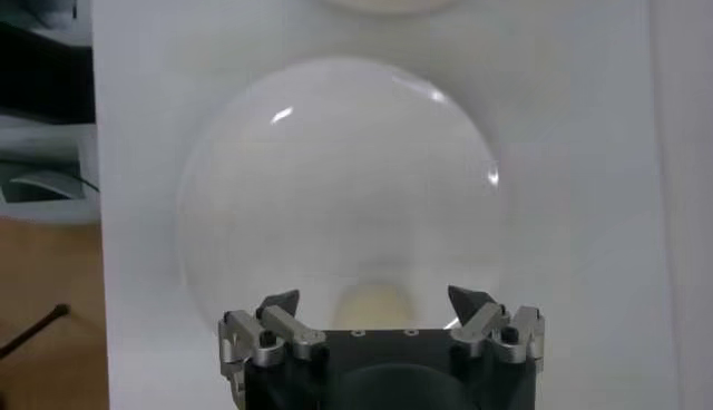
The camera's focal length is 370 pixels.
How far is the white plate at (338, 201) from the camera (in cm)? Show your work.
Physical size ≈ 30.4 cm
Edge pixels: (181, 193), (497, 193)
Size in pixels = 497 - 181 = 316 px
Distance = focal length × physical size / size in pixels = 370 × 30.4 / 316 = 35.6 cm
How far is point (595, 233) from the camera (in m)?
0.393
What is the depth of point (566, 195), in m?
0.391
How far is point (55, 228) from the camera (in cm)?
101.0
